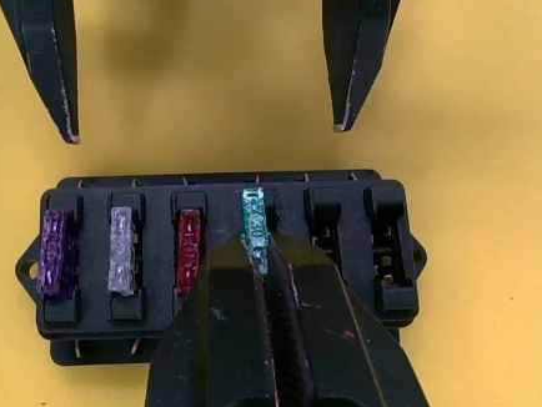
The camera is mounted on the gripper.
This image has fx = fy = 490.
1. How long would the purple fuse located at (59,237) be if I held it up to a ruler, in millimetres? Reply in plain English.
The actual length of the purple fuse located at (59,237) is close to 19 mm.
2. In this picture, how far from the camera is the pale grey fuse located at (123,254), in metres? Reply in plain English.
The z-distance from the camera to the pale grey fuse located at (123,254) is 0.109 m.
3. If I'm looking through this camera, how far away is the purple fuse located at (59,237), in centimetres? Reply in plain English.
Looking through the camera, the purple fuse located at (59,237) is about 11.0 cm away.
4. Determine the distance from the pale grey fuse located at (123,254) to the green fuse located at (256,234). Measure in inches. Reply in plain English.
The actual distance between the pale grey fuse located at (123,254) and the green fuse located at (256,234) is close to 1.2 in.
